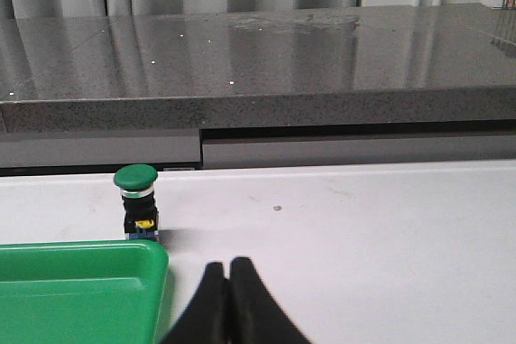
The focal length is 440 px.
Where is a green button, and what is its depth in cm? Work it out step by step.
Location: (135, 177)
Endpoints: (114, 177), (156, 177)
Size in pixels = 156 − 114 = 42 px
Physical size ≈ 3.7 cm
Distance from the camera = focal length × physical size / size in pixels = 440 × 3.7 / 42 = 38.8 cm
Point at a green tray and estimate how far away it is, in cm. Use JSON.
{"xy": [53, 320], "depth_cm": 34.9}
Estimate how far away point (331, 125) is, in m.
0.55
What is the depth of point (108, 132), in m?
0.54
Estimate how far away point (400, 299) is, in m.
0.36
